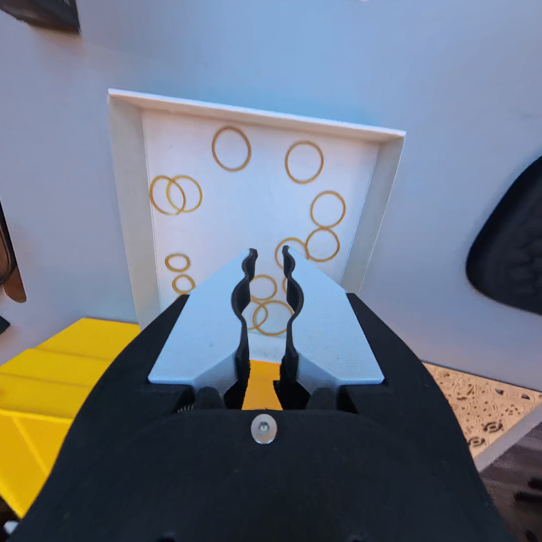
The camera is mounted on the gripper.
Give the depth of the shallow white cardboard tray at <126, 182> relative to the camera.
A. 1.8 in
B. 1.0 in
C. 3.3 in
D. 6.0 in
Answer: D. 6.0 in
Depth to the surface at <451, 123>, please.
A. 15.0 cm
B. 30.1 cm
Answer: A. 15.0 cm
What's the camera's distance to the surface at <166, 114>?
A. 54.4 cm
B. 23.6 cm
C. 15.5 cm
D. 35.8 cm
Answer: C. 15.5 cm
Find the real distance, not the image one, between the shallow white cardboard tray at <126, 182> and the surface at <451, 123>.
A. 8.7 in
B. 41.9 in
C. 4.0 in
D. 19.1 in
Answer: A. 8.7 in
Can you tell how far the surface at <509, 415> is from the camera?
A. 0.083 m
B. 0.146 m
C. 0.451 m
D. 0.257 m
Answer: D. 0.257 m
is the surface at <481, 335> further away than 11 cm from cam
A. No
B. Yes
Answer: B. Yes
